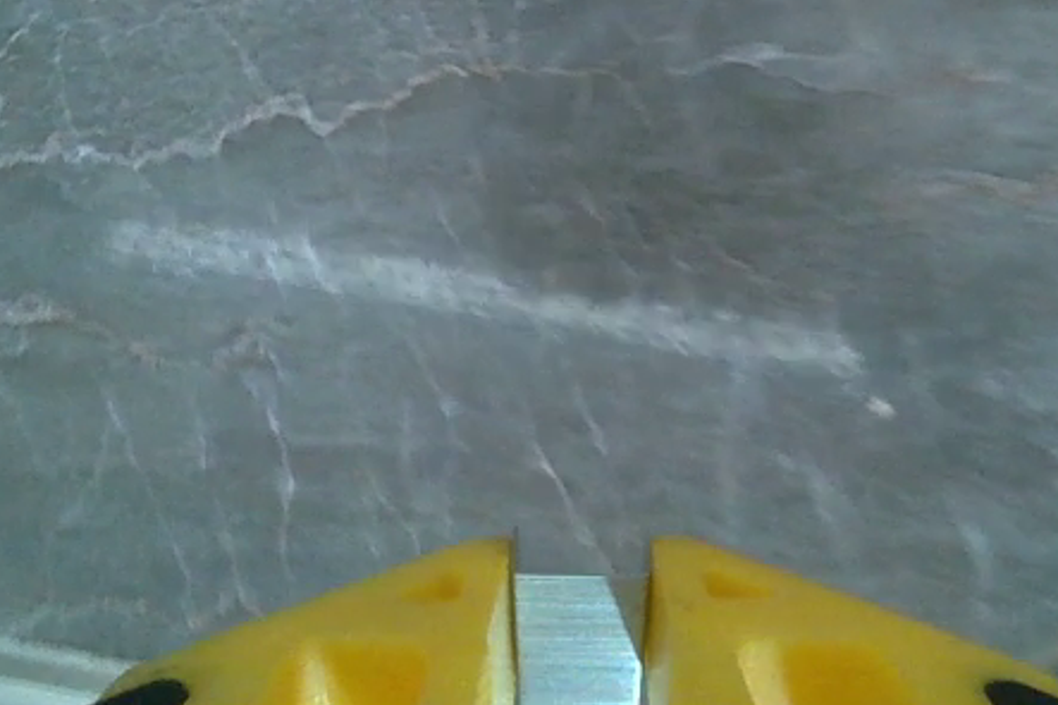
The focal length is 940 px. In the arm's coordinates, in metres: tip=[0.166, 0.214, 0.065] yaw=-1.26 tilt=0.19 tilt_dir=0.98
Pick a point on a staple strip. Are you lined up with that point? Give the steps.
Staple strip: at (579, 653)
Where the gripper would land: (586, 582)
Error right in the picture ≈ -0.001 m
Error up in the picture ≈ -0.005 m
Picture right, in the arm's axes = (cos(yaw), sin(yaw)) = (cos(-1.26), sin(-1.26)) = (0.306, -0.952)
Picture up, in the arm's axes = (-sin(yaw), cos(yaw)) = (0.952, 0.306)
Move = error right · picture right + error up · picture up = -0.001 · (0.306, -0.952) + (-0.005) · (0.952, 0.306) = (-0.005, -0.001) m
Target = tip + move = (0.166, 0.214) + (-0.005, -0.001) = (0.161, 0.213) m
Length of the move = √((-0.005)² + (-0.001)²) = 0.005 m
Lined up (within 0.02 m)? 0.005 < 0.02, so yes
